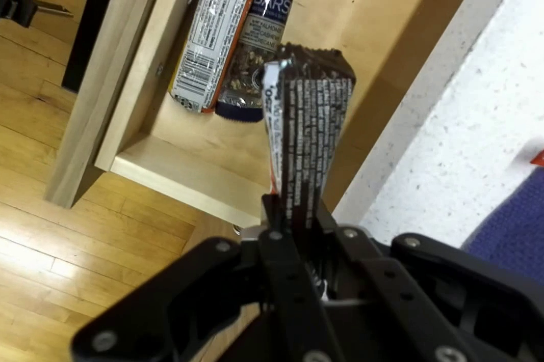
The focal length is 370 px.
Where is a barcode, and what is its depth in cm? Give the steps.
Pixel: (197, 67)
Opposite edges: (188, 90), (202, 54)
Apparent size = sqrt((202 - 188)**2 + (90 - 54)**2) = 39 px
Actual size ~ 3.2 cm
Distance from the camera = focal length * actual size / apparent size = 370 * 3.2 / 39 = 30.4 cm
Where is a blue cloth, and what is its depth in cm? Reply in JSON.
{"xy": [507, 243], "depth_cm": 21.7}
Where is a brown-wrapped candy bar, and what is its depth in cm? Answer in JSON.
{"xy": [310, 80], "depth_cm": 12.1}
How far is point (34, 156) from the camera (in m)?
1.087
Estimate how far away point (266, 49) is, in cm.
31.3
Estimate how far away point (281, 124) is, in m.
0.127
